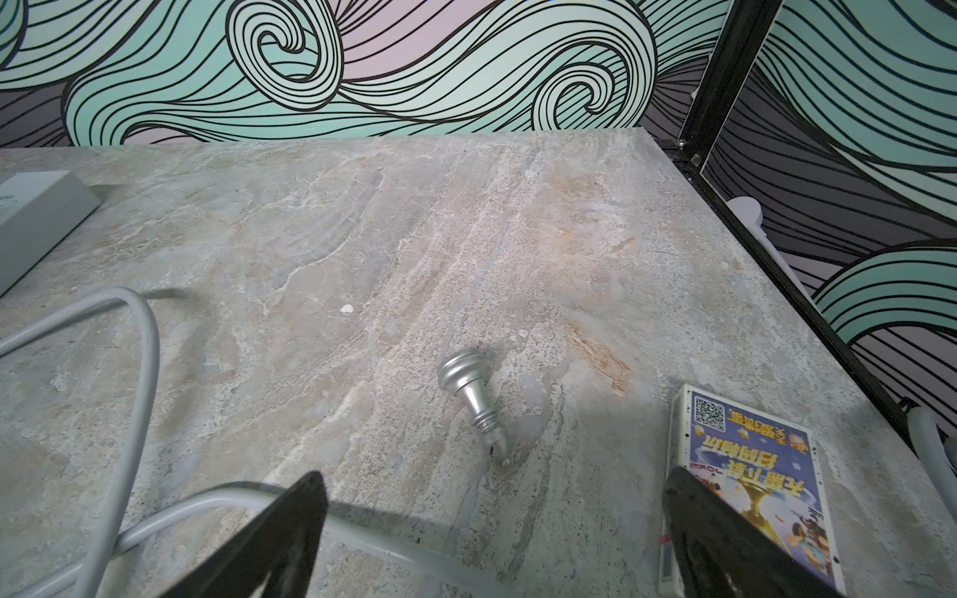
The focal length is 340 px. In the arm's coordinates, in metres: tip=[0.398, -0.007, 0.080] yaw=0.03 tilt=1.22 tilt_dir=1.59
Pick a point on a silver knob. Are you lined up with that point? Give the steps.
Silver knob: pixel (463, 368)
Going straight down, the gripper lands at: (482, 541)
Error right in the image ≈ -0.012 m
Error up in the image ≈ 0.070 m
Image right, in the arm's axes = (cos(yaw), sin(yaw)) = (cos(0.03), sin(0.03)) = (1.000, 0.030)
Image up, in the arm's axes = (-sin(yaw), cos(yaw)) = (-0.030, 1.000)
Move = error right × image right + error up × image up = -0.012 × (1.000, 0.030) + 0.070 × (-0.030, 1.000) = (-0.014, 0.070) m
New position = tip + move = (0.398, -0.007) + (-0.014, 0.070) = (0.384, 0.063) m
Distance to move = √((-0.014)² + 0.070²) = 0.071 m
Lined up (within 0.02 m)? 0.071 ≥ 0.02, so no
